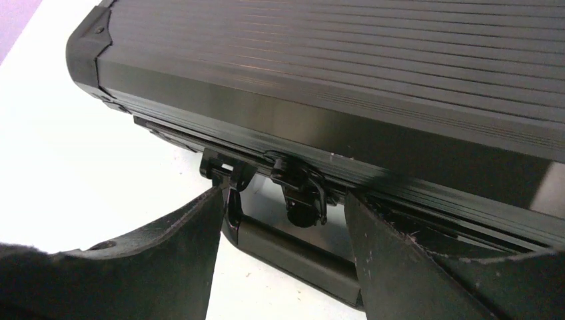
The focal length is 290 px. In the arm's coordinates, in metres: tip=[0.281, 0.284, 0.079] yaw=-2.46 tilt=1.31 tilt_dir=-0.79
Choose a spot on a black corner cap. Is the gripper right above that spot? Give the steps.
Black corner cap: pixel (88, 41)
Where the gripper would land: (286, 196)
Offset right in the picture ≈ -0.098 m
Offset up in the picture ≈ 0.084 m
Picture right, in the arm's axes = (cos(yaw), sin(yaw)) = (cos(-2.46), sin(-2.46)) = (-0.777, -0.630)
Picture up, in the arm's axes = (-sin(yaw), cos(yaw)) = (0.630, -0.777)
Move = offset right · picture right + offset up · picture up = -0.098 · (-0.777, -0.630) + 0.084 · (0.630, -0.777) = (0.129, -0.004) m
Target = tip + move = (0.281, 0.284) + (0.129, -0.004) = (0.410, 0.280) m
Length of the move = √(0.129² + (-0.004)²) = 0.129 m
Lined up (within 0.02 m)? 0.129 ≥ 0.02, so no
